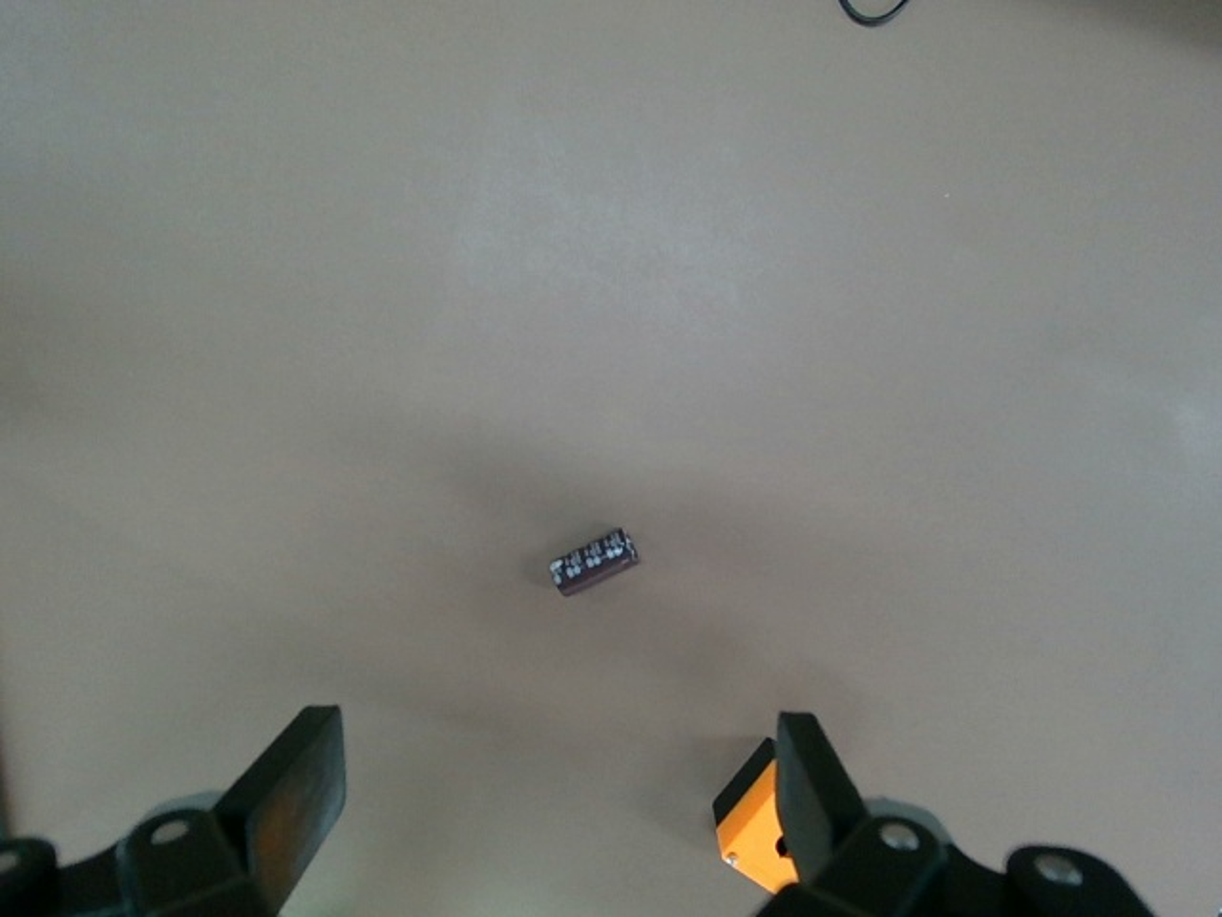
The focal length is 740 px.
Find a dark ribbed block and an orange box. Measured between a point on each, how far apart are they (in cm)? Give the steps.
Dark ribbed block: pixel (594, 562), depth ≈ 54.4 cm
Orange box: pixel (751, 831), depth ≈ 53.6 cm
Difference across the image ≈ 22.7 cm
Depth difference = 54.4 - 53.6 = 0.8 cm
Total distance = √(difference across the image² + depth difference²) = √(22.7² + 0.8²) = 22.7 cm
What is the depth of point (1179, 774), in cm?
59.0
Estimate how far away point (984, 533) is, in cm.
56.1
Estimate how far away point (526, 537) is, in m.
0.57
